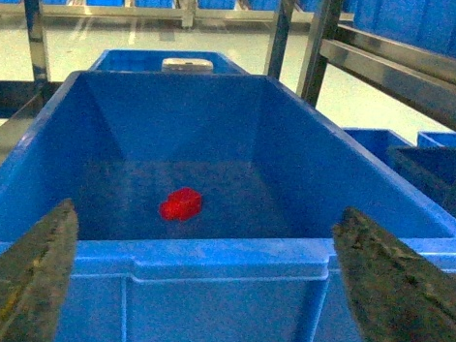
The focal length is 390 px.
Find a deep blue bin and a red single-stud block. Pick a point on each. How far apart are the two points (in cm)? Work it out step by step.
Deep blue bin: at (119, 139), depth ≈ 71.7 cm
Red single-stud block: at (184, 204), depth ≈ 55.1 cm
Offset in the image plane ≈ 14.3 cm
Depth offset = 71.7 − 55.1 = 16.6 cm
Straight-line distance = √(offset in the image plane² + depth offset²) = √(14.3² + 16.6²) = 21.9 cm
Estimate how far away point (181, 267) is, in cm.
22.8
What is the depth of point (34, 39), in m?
1.027
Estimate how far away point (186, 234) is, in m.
0.534
